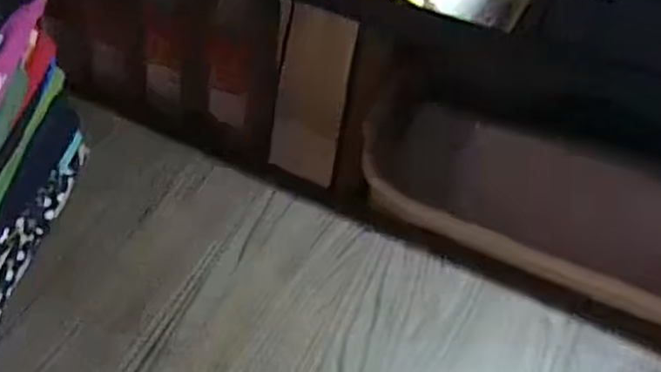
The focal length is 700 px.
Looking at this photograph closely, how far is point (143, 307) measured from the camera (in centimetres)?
71.9

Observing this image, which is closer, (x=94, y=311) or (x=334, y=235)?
(x=94, y=311)

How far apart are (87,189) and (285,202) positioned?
242 millimetres

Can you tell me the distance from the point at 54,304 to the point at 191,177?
0.233 m

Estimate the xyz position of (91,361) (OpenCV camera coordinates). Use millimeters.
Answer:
(-238, 175, 670)

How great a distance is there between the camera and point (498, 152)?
1.203m

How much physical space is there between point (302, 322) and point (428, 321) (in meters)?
0.135

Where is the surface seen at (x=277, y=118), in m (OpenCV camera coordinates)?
(-0.080, -0.097, 1.005)

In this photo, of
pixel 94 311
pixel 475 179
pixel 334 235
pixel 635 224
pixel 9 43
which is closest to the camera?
pixel 9 43

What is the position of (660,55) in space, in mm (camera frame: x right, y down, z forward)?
(447, -182, 1043)

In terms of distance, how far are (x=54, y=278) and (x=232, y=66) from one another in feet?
1.602

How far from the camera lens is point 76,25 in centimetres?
120.4

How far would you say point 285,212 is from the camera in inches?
32.87

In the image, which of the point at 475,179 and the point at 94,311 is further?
the point at 475,179

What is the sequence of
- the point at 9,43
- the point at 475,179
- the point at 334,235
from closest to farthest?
the point at 9,43 < the point at 334,235 < the point at 475,179

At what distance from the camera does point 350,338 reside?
2.418ft

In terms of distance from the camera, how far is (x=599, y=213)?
112.5 cm

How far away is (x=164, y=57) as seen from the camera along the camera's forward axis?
1.146 m

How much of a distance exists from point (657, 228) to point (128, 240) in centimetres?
74.4

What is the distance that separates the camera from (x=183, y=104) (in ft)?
3.926

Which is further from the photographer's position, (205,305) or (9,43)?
(205,305)

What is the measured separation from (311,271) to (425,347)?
0.463ft

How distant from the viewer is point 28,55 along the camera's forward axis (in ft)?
1.991
